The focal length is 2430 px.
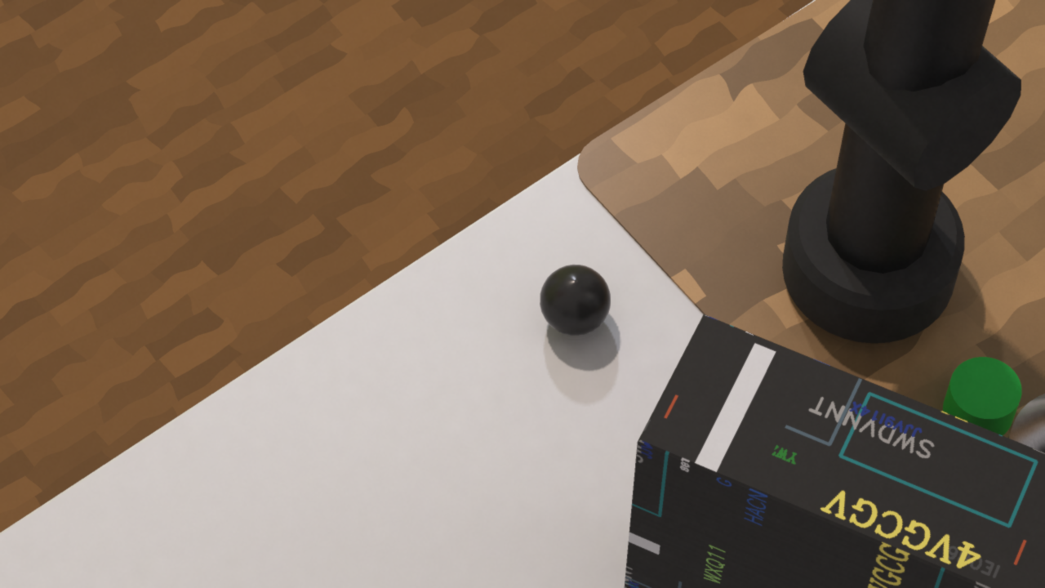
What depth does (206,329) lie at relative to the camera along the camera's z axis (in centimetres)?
188.7

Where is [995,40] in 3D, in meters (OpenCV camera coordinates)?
(0.216, -0.116, 1.112)

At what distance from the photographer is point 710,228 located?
1.058m

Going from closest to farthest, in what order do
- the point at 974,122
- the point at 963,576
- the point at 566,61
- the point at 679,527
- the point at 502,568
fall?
the point at 963,576
the point at 679,527
the point at 974,122
the point at 502,568
the point at 566,61

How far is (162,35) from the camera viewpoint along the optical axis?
6.683 feet

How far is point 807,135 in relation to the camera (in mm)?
1084

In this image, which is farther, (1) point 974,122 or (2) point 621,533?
(2) point 621,533

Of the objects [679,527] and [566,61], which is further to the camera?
[566,61]

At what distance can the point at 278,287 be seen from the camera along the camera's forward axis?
1908 millimetres

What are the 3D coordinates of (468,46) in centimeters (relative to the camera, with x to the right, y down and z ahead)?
(-4.5, -20.7, 203.2)

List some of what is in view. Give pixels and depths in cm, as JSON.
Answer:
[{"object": "cylinder", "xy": [984, 394], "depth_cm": 99.2}]

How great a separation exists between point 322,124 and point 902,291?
3.442ft

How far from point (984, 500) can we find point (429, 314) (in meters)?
0.305

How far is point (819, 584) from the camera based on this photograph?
84.4 cm

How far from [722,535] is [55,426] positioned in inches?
42.56

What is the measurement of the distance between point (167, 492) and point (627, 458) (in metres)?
0.188

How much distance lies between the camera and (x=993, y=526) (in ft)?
2.636

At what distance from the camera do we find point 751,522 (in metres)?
0.830
